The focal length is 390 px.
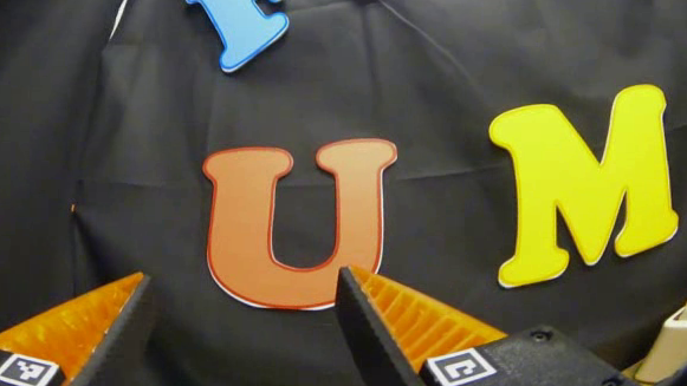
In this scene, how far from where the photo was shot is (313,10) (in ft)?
2.078

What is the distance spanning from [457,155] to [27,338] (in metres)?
0.541

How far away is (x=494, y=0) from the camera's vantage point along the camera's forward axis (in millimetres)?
538

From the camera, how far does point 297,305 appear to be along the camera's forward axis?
52.7 centimetres

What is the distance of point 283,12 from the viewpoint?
0.642m

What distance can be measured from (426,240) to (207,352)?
1.248 feet

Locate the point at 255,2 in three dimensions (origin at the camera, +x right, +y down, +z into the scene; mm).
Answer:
(-165, -437, 655)

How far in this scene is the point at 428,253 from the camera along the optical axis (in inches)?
20.62

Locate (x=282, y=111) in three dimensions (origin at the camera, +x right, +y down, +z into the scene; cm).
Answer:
(-10.3, -15.6, 61.3)

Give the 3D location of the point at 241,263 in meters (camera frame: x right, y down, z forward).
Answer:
(-0.148, 0.127, 0.552)

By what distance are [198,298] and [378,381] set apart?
50.9 cm

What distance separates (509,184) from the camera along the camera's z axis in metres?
0.512

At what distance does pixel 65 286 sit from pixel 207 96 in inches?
19.88

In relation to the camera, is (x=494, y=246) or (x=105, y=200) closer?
(x=494, y=246)

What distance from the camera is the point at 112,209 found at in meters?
0.579

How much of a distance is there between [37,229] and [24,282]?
12.0 cm

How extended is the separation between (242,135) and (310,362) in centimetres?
43.5

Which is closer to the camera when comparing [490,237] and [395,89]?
[490,237]

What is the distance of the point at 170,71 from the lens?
64.9 cm

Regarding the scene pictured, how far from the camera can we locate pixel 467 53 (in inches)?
21.52
